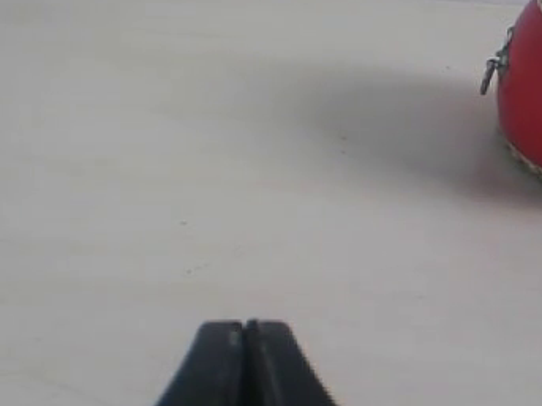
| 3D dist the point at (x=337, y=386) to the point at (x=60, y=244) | 0.156 m |
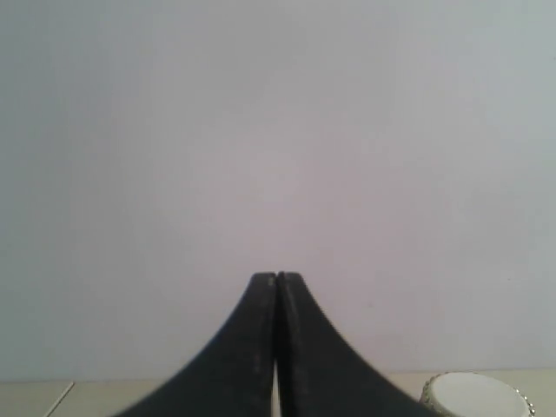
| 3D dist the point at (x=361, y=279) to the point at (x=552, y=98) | 0.414 m |
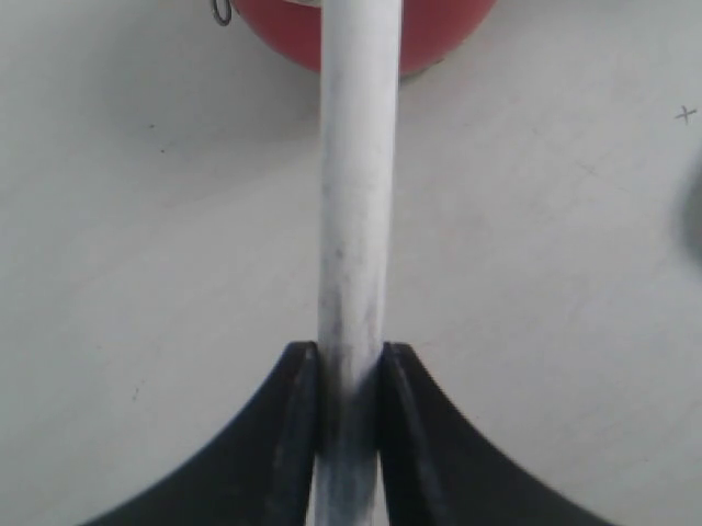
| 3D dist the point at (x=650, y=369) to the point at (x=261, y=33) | 0.241 m |
